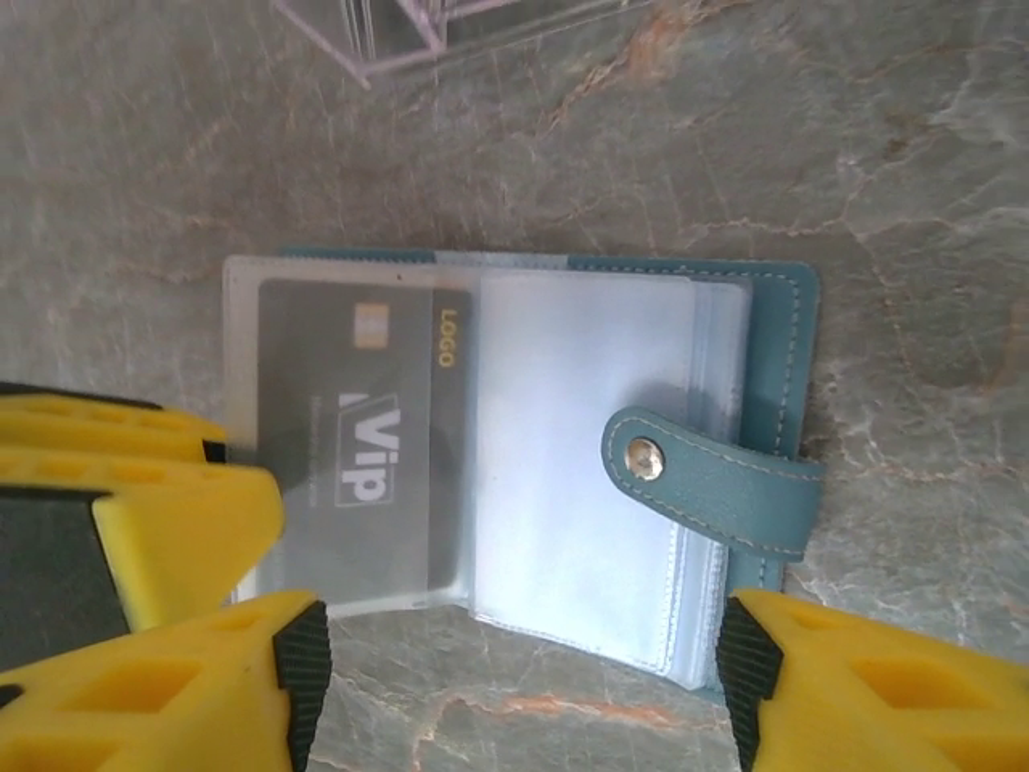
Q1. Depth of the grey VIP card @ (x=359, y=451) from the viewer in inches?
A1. 6.3 in

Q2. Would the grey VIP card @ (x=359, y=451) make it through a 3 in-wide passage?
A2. Yes

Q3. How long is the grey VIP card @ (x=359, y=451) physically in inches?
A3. 3.3 in

